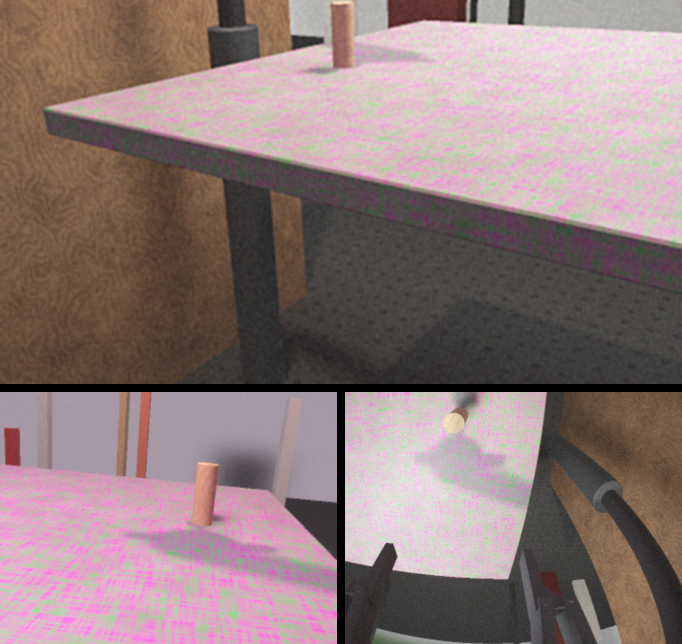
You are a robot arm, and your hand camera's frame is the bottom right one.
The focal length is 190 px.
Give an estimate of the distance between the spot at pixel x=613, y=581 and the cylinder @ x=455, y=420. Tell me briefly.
66 cm or so.
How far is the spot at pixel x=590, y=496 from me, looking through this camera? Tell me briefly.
About 43 cm from the camera.
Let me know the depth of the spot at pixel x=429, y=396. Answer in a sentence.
It's 25 cm away.
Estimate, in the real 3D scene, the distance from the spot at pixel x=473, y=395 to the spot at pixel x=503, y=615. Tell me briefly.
Roughly 282 cm in a straight line.
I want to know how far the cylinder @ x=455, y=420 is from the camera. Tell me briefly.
Around 22 cm.
